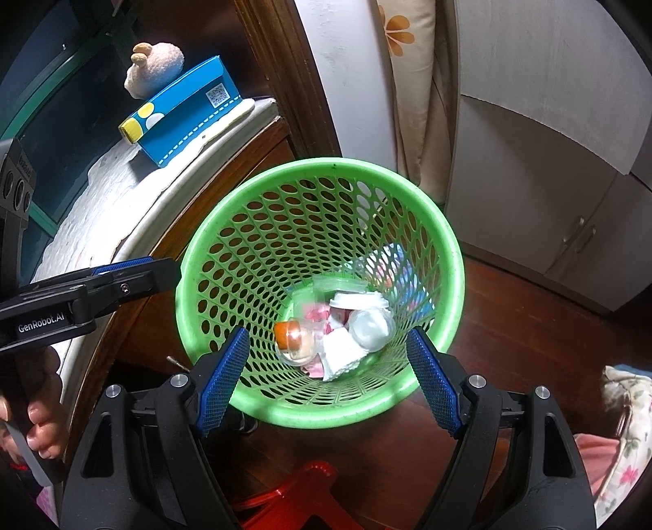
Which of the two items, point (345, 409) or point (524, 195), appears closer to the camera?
point (345, 409)

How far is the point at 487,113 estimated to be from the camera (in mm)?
320

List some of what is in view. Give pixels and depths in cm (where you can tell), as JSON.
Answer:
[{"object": "clear plastic cup", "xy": [373, 325]}, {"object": "cabinet", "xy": [549, 143]}, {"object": "basket", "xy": [227, 227], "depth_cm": 27.3}, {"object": "floor", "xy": [509, 325], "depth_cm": 57.1}, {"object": "clear plastic bottle", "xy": [299, 344]}, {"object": "white plastic lid", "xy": [358, 300], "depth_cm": 37.6}]

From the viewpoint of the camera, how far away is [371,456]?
508mm

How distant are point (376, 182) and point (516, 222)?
454mm

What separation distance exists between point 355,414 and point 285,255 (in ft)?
0.884

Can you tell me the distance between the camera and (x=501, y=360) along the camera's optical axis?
0.533 metres

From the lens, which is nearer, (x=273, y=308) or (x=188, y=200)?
(x=188, y=200)

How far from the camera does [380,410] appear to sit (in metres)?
0.151

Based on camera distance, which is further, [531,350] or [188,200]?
[531,350]

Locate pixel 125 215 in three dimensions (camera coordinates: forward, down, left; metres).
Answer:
(0.237, -0.060, 0.257)

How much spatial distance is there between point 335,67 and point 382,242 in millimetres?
337

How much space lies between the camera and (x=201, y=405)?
6.3 centimetres

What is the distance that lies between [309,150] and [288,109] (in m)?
0.085

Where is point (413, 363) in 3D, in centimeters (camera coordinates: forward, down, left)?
(10.5, 4.6, -4.0)

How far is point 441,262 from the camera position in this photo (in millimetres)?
209

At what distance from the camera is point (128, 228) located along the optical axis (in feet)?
0.722

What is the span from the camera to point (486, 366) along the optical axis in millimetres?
538
